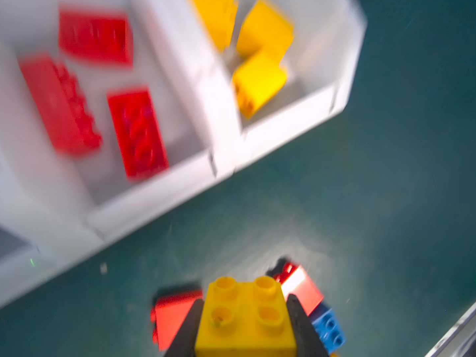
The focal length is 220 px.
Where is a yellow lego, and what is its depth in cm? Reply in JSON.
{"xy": [246, 324], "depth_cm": 7.4}
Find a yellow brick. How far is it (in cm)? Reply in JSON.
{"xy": [266, 32], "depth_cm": 19.3}
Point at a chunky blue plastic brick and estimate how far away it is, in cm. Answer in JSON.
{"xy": [323, 319], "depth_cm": 20.2}
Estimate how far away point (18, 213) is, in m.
0.111
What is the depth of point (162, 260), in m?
0.194
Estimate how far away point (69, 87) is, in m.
0.165
